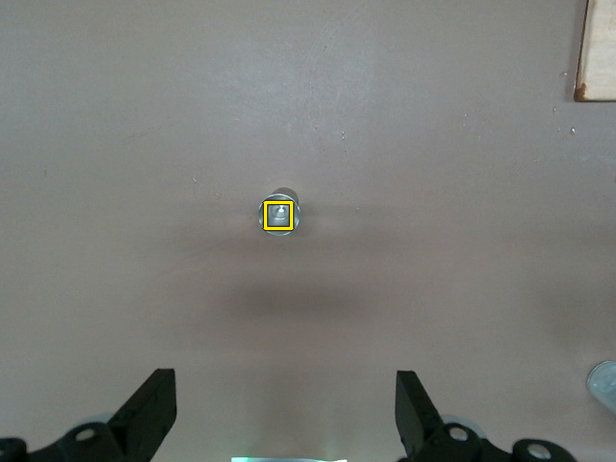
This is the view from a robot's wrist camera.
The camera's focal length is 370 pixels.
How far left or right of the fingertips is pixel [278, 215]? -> left by 2.7 centimetres
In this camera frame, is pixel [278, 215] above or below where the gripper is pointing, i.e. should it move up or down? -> up
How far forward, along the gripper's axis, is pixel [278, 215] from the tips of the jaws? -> 26.8 centimetres
